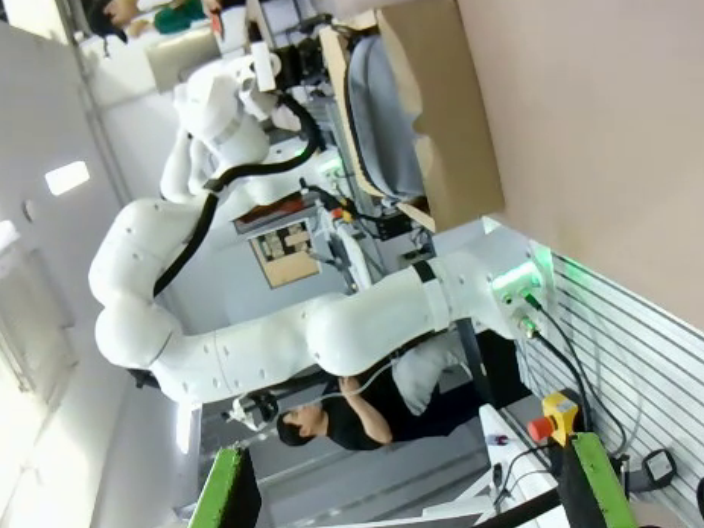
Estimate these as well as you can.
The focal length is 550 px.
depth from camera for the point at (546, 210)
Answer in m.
It's roughly 0.503 m from the lens.
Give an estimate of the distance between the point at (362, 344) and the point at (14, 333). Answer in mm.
~2666 mm
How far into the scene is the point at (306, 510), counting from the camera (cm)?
The camera is 379.0 cm from the point at (306, 510).
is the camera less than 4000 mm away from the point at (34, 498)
yes
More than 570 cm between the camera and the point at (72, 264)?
no
